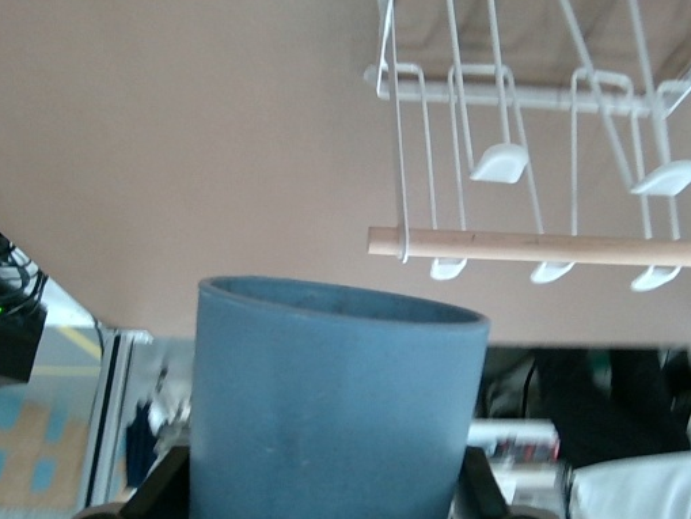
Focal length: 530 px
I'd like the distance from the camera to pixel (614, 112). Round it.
42 centimetres.
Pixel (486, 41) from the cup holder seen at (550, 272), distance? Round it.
16 centimetres.
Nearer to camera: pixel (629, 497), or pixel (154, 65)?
Pixel (154, 65).
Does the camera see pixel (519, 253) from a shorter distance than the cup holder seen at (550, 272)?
Yep.
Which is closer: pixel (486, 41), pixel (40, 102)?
Pixel (486, 41).
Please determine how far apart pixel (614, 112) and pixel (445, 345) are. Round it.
39 centimetres.
